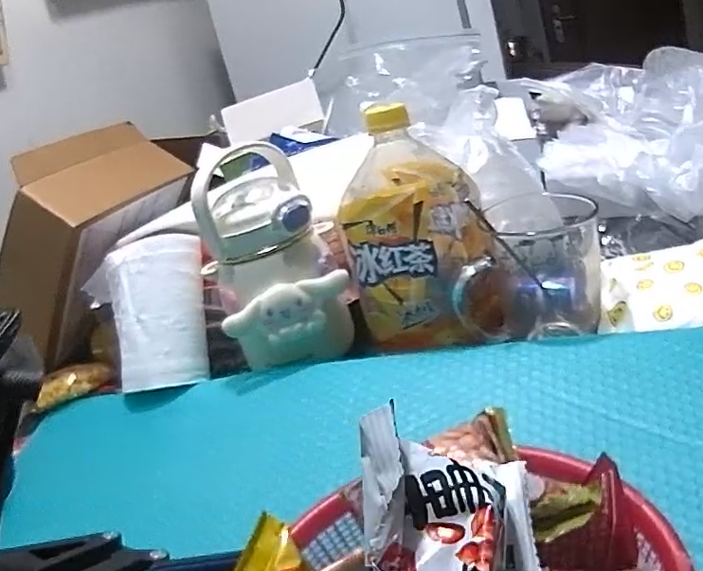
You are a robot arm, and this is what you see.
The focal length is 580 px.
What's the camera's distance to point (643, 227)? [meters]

0.550 m

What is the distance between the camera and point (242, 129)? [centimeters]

75.1 cm

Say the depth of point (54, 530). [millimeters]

383 mm

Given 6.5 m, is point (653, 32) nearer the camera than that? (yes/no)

yes

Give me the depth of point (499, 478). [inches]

4.8 in

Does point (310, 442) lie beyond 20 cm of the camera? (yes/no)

yes

